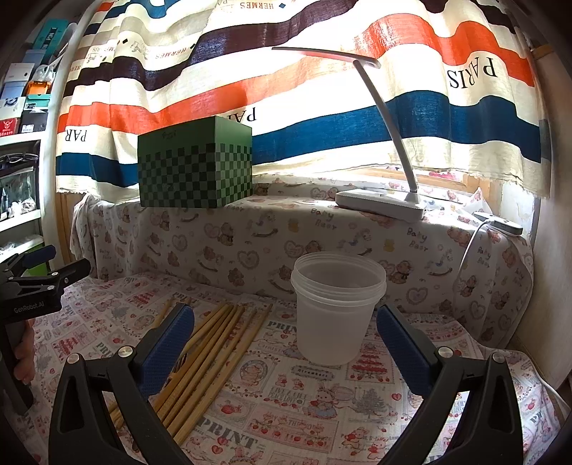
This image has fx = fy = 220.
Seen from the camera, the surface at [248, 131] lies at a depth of 36.3 cm.
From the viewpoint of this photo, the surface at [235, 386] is 17.7 cm away.
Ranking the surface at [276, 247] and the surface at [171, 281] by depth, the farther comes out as the surface at [171, 281].
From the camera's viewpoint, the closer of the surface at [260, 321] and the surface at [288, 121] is the surface at [260, 321].
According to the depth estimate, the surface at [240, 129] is 32.8 cm from the camera.
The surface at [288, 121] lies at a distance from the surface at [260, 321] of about 34.8 cm.
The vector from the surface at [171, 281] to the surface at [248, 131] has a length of 31.4 cm.
